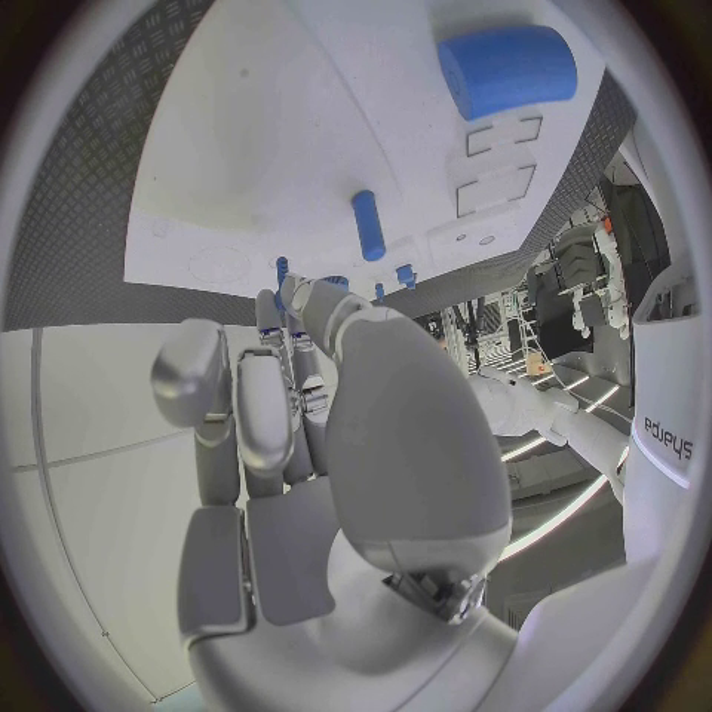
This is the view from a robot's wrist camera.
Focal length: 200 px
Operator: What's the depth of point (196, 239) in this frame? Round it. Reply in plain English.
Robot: Its depth is about 12 cm.
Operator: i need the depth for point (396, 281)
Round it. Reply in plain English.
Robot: 32 cm from the camera.
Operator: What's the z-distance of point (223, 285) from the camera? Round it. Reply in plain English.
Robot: Point (223, 285) sits about 21 cm away.
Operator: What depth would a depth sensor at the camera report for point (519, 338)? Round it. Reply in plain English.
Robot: Close to 259 cm.
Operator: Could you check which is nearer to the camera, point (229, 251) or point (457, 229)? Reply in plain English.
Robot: I'd say point (229, 251).
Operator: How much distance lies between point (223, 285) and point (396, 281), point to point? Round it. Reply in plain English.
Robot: It comes to 26 cm.
